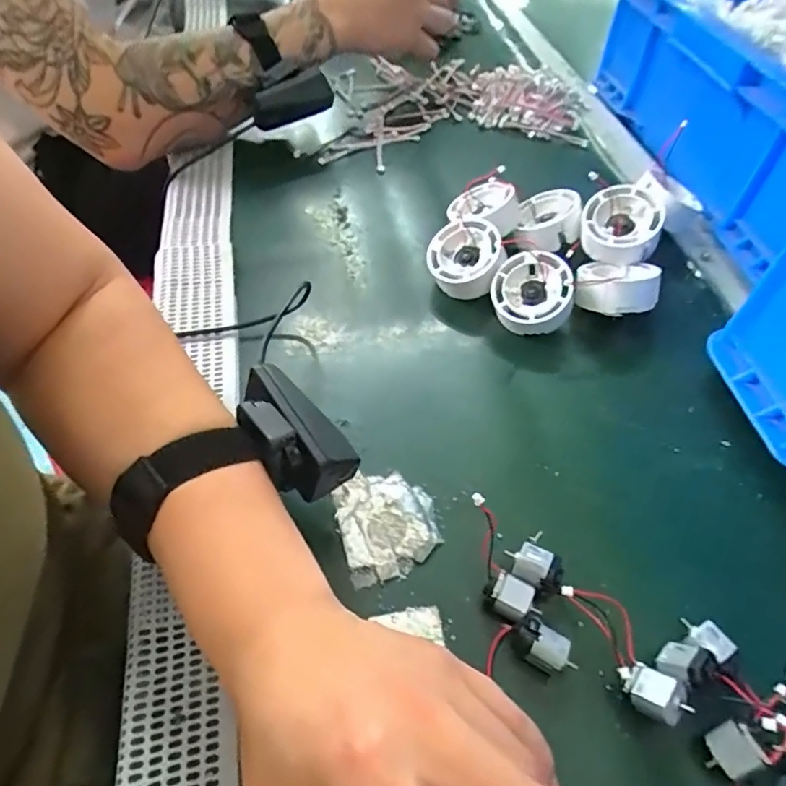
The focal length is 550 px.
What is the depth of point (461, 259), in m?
0.397
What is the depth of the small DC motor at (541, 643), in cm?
26.6
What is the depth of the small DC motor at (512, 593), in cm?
27.9
